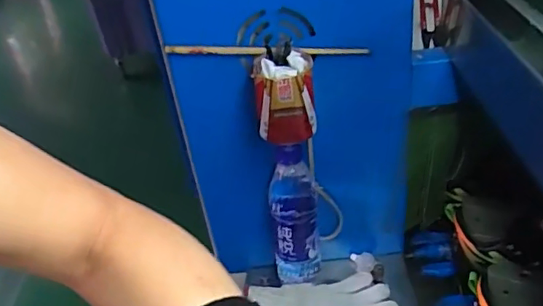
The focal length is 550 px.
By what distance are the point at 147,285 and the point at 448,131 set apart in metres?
0.520

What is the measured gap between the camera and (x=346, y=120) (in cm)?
70.8

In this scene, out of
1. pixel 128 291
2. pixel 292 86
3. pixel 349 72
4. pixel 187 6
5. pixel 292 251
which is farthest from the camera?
pixel 187 6

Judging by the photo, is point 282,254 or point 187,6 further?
point 187,6

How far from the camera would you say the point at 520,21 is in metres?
0.516

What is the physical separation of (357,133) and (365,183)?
82 mm

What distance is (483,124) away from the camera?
27.54 inches

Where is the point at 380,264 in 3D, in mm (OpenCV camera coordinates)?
(158, 161, 778)

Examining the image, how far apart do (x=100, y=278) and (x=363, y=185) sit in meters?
0.497

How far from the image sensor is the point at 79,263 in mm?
325

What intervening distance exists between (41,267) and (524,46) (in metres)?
0.426

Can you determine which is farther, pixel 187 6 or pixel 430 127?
pixel 187 6

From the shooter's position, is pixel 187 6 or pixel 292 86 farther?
pixel 187 6

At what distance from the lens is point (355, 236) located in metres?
0.794

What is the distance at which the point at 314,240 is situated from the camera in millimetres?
714

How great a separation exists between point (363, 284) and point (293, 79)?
12.80 inches

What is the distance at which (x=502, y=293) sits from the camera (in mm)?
629

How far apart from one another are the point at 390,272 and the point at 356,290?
0.084 m

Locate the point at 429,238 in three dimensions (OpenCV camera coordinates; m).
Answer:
(0.253, 0.137, 0.860)

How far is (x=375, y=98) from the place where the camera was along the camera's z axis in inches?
26.99

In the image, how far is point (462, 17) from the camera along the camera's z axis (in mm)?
650

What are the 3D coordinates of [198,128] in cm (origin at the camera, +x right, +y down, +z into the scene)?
(-9.5, -3.1, 73.3)

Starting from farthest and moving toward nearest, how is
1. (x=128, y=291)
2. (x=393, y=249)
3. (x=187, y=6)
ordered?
(x=187, y=6) → (x=393, y=249) → (x=128, y=291)
